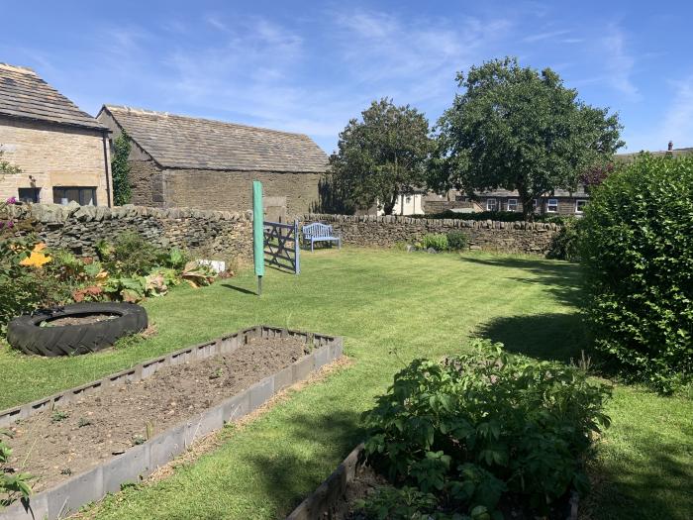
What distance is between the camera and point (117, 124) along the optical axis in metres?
23.3

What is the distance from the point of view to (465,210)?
5066 cm

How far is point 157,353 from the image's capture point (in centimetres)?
705

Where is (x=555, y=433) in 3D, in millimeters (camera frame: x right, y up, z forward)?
(1468, -1214, 3303)

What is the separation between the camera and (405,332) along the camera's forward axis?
326 inches

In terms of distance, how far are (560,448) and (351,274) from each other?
11768 millimetres

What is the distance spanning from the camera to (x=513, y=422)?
3.41m

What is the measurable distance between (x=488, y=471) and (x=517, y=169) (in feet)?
74.8

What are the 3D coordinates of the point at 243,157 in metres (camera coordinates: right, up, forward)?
(-5.76, 5.68, 26.25)

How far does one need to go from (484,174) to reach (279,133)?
14.0 metres

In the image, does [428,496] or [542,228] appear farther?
[542,228]

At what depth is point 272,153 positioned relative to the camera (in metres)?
28.6

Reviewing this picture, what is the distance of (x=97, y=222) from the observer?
11.6 metres

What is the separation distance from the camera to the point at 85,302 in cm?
880

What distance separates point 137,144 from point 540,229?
18875 millimetres

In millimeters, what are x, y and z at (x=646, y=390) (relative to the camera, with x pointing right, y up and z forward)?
(3575, -1555, 5605)

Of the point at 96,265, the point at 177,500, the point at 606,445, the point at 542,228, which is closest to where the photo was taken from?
the point at 177,500

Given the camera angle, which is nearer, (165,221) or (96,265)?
(96,265)

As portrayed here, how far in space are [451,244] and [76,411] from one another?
1816 centimetres

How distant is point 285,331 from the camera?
7.38 meters

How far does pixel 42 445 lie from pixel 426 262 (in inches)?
589

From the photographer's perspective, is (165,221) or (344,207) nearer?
(165,221)

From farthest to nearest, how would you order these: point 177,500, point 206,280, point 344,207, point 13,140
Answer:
1. point 344,207
2. point 13,140
3. point 206,280
4. point 177,500
